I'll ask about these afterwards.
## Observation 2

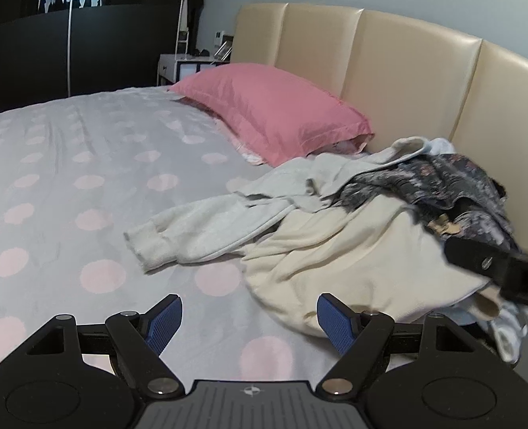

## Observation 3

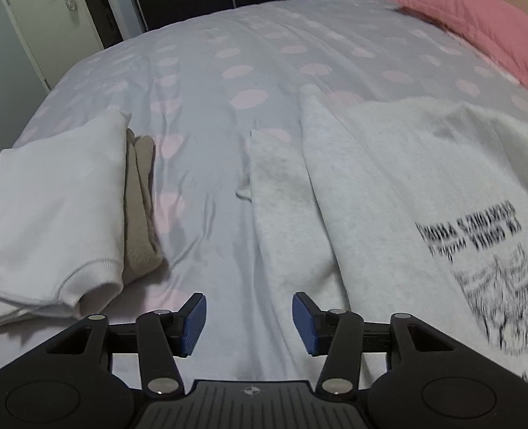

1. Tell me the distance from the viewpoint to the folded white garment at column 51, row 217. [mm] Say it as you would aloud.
Two hundred sixty-six millimetres.
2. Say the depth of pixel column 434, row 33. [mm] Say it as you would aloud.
Seven hundred seventy millimetres.
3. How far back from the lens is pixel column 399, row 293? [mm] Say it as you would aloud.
Two hundred six millimetres.
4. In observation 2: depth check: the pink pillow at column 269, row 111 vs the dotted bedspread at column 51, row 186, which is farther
The pink pillow.
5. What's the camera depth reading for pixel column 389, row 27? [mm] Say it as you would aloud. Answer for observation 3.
Eight hundred four millimetres.
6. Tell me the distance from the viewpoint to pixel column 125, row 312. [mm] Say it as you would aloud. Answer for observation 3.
Two hundred eighty-one millimetres.
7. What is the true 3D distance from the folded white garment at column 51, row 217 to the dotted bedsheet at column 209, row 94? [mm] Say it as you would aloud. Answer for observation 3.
Four hundred seven millimetres.
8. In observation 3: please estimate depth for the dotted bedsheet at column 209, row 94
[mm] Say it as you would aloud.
Five hundred sixty-four millimetres.
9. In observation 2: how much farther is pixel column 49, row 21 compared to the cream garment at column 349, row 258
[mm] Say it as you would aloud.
One thousand fifty-seven millimetres.
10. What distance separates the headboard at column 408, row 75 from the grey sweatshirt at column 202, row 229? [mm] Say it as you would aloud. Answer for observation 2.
Eight hundred ten millimetres.
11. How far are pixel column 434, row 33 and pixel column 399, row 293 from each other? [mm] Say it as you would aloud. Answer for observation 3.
One thousand thirty-six millimetres.
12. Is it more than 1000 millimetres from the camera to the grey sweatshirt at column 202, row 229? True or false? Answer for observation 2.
False.
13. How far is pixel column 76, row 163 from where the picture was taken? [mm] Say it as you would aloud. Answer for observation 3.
Three hundred sixteen millimetres.
